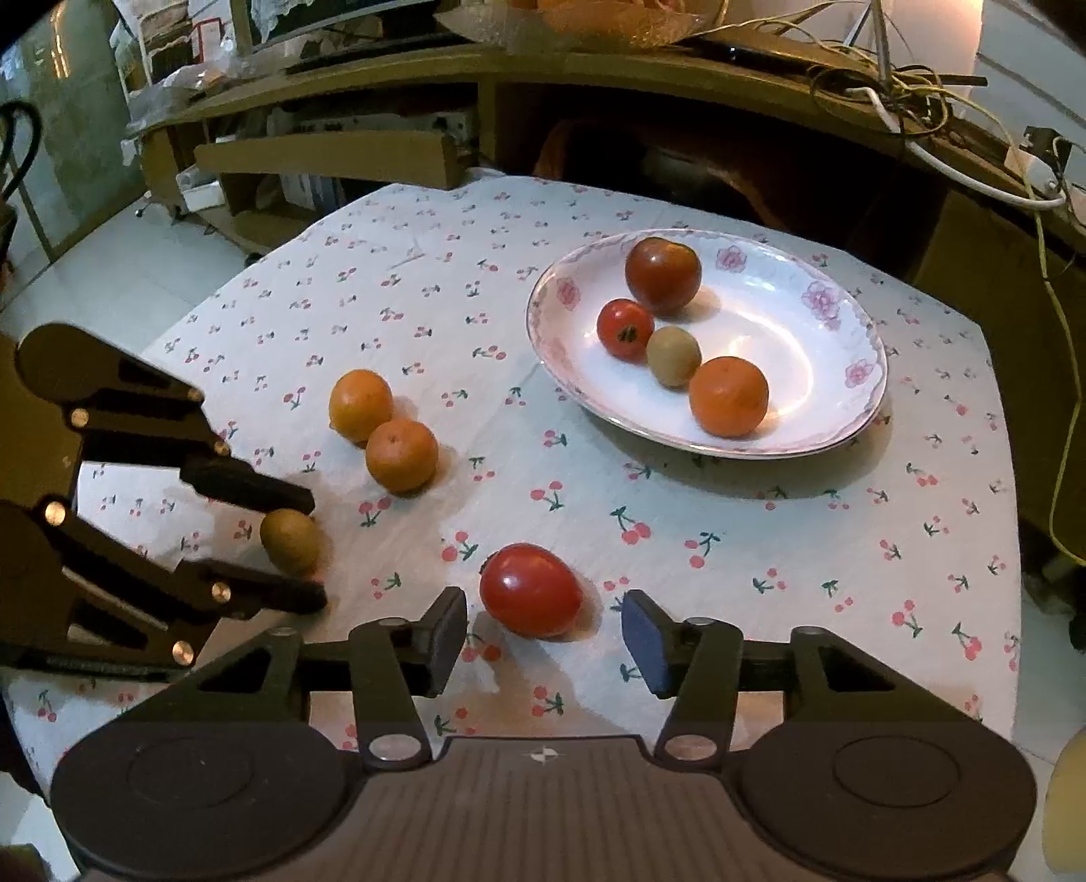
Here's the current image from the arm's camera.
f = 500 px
If someone said the orange fruit at x=729, y=390 is to the right of the small red tomato at x=526, y=586 in this photo, would they be wrong? Answer: no
Suppose I flip the picture like a mirror. Where does the orange fruit at x=729, y=390 land relative to the small red tomato at x=526, y=586: left or right? Answer: left
Sorting by position in the frame with the highest in the image listed first, which of the orange fruit at x=729, y=390 or the small red tomato at x=526, y=586 comes first? Answer: the orange fruit
With pixel columns counted from the left edge, is the centre column minus the white floral plate at x=763, y=307's column negative or positive? Answer: negative
